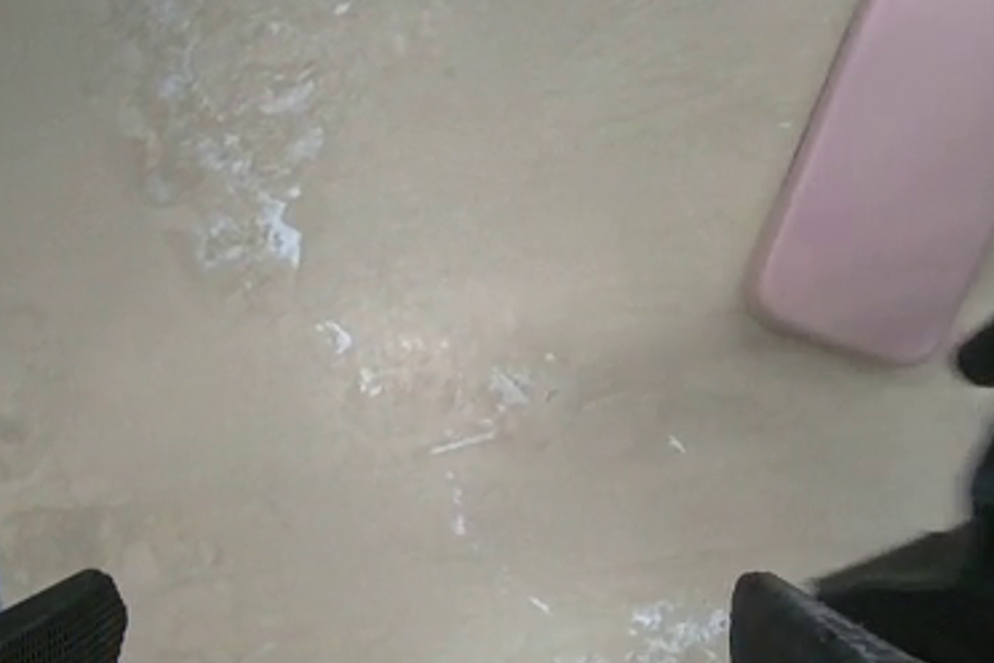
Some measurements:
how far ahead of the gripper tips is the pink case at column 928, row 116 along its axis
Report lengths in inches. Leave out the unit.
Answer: 9.0
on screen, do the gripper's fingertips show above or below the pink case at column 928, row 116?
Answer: Below
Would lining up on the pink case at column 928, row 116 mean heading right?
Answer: Yes
